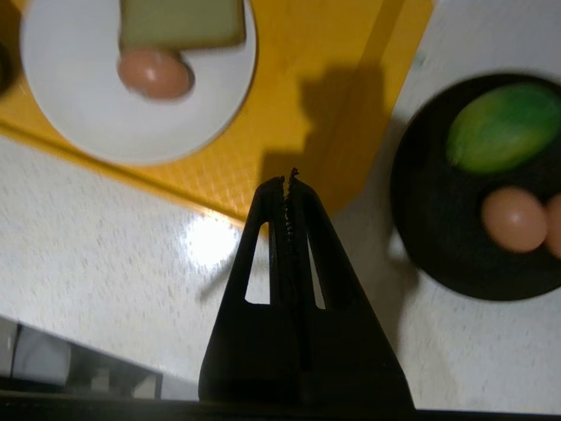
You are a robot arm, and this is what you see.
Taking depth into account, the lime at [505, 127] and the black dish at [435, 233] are 0.11 m apart.
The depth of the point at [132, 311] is 0.36 m.
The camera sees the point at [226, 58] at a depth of 0.34 m.
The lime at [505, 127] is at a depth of 0.31 m.
